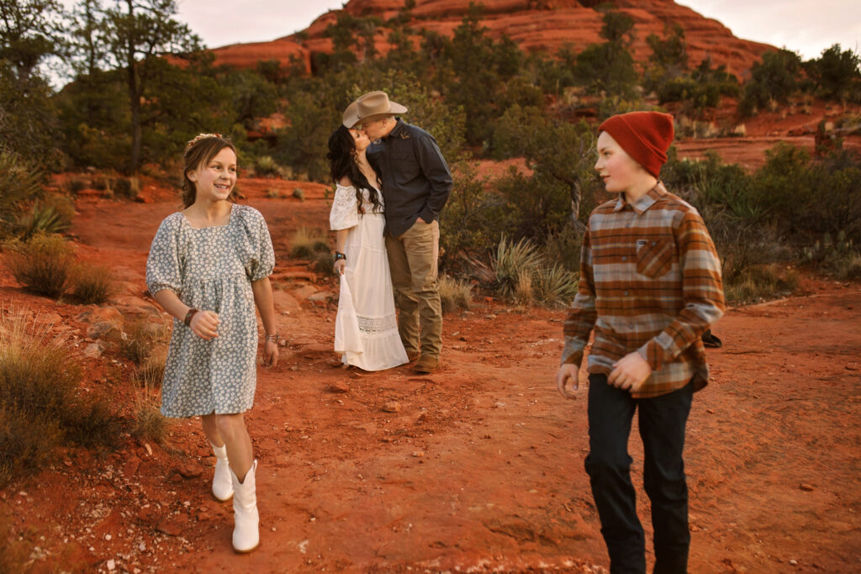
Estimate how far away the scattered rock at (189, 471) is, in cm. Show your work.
Endpoints: (177, 470), (203, 470)
Real span ≈ 14.1 cm
Span in pixels = 203 - 177 = 26 px
Focal length ≈ 650 px
Distance from the camera = focal length * real span / span in pixels = 650 * 14.1 / 26 = 352.5 cm
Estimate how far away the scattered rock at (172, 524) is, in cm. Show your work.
Endpoints: (156, 529), (188, 518)
Real span ≈ 15.9 cm
Span in pixels = sqrt((188 - 156)^2 + (529 - 518)^2) = 34 px
Distance from the camera = focal length * real span / span in pixels = 650 * 15.9 / 34 = 304.0 cm
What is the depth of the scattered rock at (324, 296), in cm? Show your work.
Endpoints: (307, 298), (338, 296)
Real span ≈ 39.0 cm
Span in pixels = sqrt((338 - 307)^2 + (298 - 296)^2) = 31 px
Distance from the camera = focal length * real span / span in pixels = 650 * 39.0 / 31 = 817.7 cm
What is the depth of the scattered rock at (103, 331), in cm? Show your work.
Endpoints: (87, 328), (124, 335)
Real span ≈ 30.6 cm
Span in pixels = sqrt((124 - 87)^2 + (335 - 328)^2) = 38 px
Distance from the camera = focal length * real span / span in pixels = 650 * 30.6 / 38 = 523.4 cm
